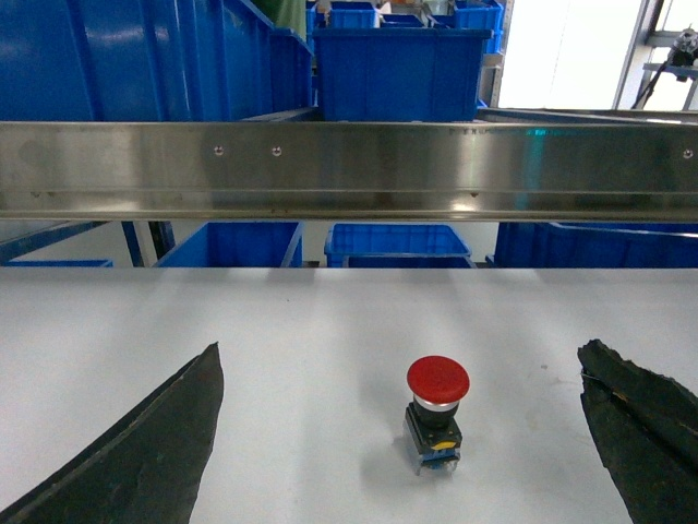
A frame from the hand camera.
**Question:** nearer the camera? the surface at [142, 466] or the red button at [436, 409]
Answer in JSON.
**Answer:** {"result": "surface at [142, 466]"}

**Question:** nearer the camera? the surface at [60, 485] or the surface at [94, 326]
Answer in JSON.
**Answer:** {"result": "surface at [60, 485]"}

**Question:** nearer the camera? the surface at [156, 442] or the surface at [472, 294]
Answer in JSON.
**Answer:** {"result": "surface at [156, 442]"}

**Question:** nearer the camera? the surface at [245, 479] or the surface at [373, 66]
Answer in JSON.
**Answer:** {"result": "surface at [245, 479]"}

**Question:** If you stretched a string from the surface at [94, 326] straight to the red button at [436, 409], how long would it be, in millimeters? Answer in JSON.
**Answer:** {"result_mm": 349}

